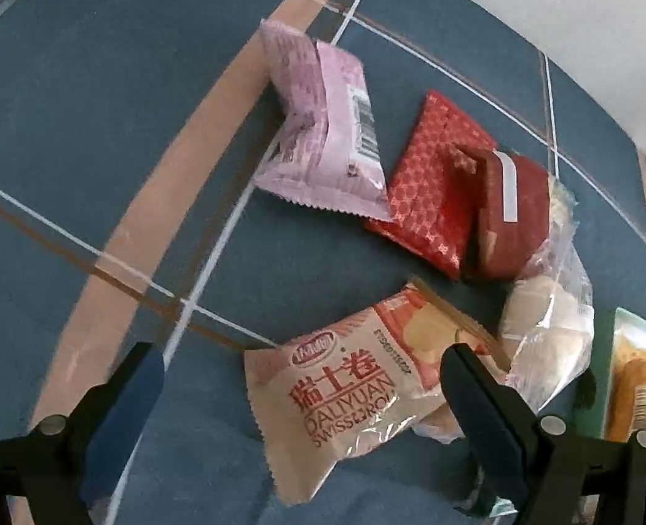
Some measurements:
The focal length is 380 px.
### what depth is the Swiss roll packet at pixel [351, 391] at
(in centimeters) Return JSON.
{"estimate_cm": 12.2}

### Depth of the blue plaid cloth at pixel [13, 118] from the viewer (centimeters)? Return JSON.
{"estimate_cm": 13.7}

### i need the depth for the spot at [348, 388]
(in centimeters) Return JSON.
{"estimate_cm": 12.3}

### Which is closer: the white bun at pixel [547, 333], the spot at [546, 108]? Return JSON.
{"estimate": "white bun at pixel [547, 333]"}

### From where the camera sits, does the spot at [568, 96] lie nearer than the spot at [603, 268]? Return JSON.
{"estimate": false}

